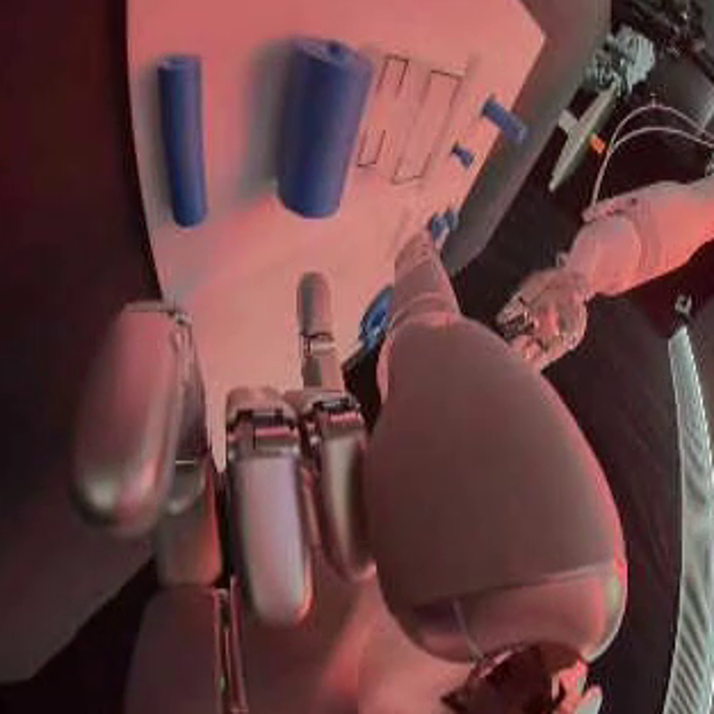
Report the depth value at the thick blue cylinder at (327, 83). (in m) About 0.093 m from the camera.
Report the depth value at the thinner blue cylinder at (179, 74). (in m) About 0.062 m from the camera.
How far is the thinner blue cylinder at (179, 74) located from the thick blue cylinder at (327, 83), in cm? Somewhere around 5.2 cm.
